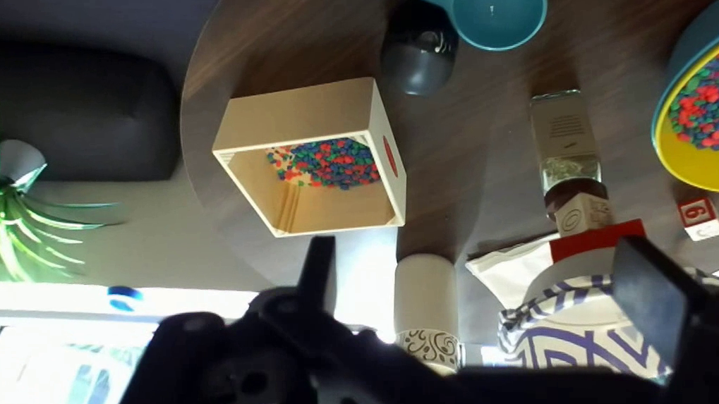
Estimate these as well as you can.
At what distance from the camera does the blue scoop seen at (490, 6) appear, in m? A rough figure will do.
Close to 0.34 m.

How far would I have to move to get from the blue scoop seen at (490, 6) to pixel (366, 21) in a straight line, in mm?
Looks like 93 mm.

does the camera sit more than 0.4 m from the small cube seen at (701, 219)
yes

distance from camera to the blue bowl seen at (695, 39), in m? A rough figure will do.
The depth is 0.33 m.

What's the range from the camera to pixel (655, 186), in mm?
The camera is 509 mm from pixel (655, 186).

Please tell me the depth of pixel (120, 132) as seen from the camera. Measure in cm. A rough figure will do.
Close to 121 cm.

